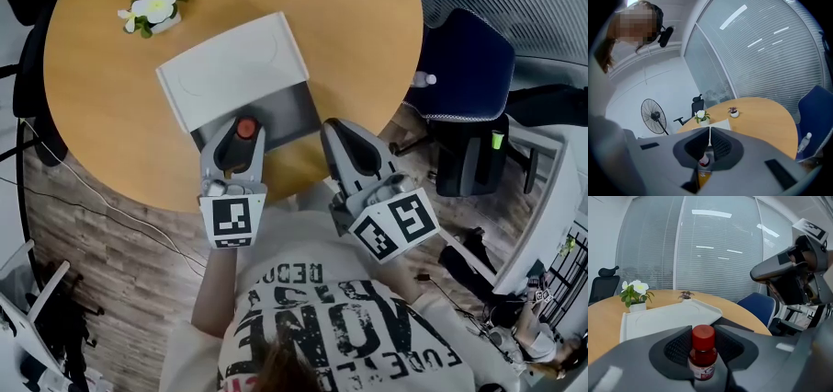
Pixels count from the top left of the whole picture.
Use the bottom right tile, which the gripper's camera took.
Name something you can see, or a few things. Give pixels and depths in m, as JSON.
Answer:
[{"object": "small bottle", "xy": [703, 354], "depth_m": 0.090}]

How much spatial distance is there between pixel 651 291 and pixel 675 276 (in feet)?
1.014

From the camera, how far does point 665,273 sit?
2.494 feet

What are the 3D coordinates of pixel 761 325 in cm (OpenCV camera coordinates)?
(23.0, 14.5, 29.1)

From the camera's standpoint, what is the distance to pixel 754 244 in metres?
0.808

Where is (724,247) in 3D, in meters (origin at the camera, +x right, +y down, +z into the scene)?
(0.175, -0.548, 0.780)

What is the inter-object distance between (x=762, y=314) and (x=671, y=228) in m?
1.290

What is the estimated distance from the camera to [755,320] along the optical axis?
342 millimetres

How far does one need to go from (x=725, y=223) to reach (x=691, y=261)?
65.2cm

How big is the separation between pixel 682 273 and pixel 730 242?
0.685 m

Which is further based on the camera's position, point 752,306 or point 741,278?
point 741,278

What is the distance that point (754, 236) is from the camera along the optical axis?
2.560 ft

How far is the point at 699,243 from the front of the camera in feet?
2.406

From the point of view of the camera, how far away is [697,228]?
68.0 centimetres

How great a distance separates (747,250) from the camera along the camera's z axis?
0.819m

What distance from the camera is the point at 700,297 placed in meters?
0.625

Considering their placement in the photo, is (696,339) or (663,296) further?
(663,296)

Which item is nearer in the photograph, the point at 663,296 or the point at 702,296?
the point at 663,296
